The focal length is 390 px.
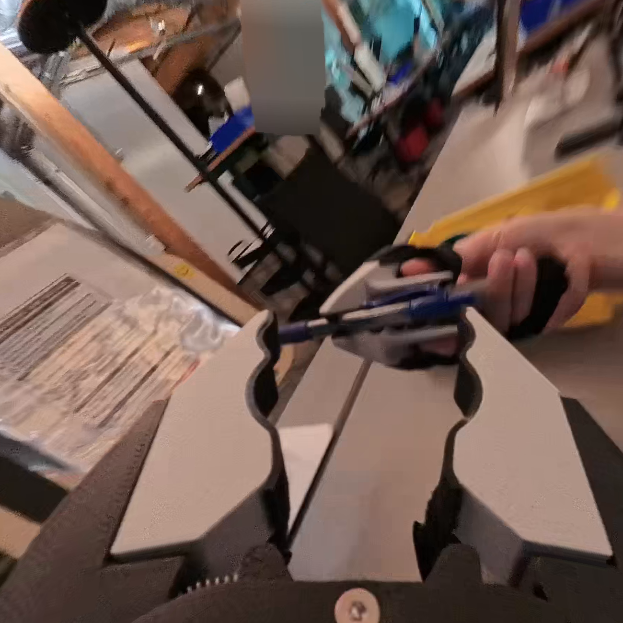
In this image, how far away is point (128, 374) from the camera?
1.480ft

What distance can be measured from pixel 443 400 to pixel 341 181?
1.064 meters

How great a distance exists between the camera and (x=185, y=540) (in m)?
0.063

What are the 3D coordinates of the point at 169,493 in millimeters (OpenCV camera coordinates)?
(-25, 33, 72)

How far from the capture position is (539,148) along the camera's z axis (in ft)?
3.023

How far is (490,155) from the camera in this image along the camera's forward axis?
1120 mm

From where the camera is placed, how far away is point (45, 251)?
1.607ft

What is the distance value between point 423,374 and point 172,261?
0.368 meters

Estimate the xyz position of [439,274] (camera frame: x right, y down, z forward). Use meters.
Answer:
(0.075, -0.021, 0.217)

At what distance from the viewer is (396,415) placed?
0.494m

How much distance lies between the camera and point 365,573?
35.2 centimetres

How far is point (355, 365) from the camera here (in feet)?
2.167

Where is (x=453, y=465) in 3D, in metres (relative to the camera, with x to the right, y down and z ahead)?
(0.027, 0.030, 0.069)

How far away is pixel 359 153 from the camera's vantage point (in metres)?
4.834

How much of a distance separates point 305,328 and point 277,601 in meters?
0.155

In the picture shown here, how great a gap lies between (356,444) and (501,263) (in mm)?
357
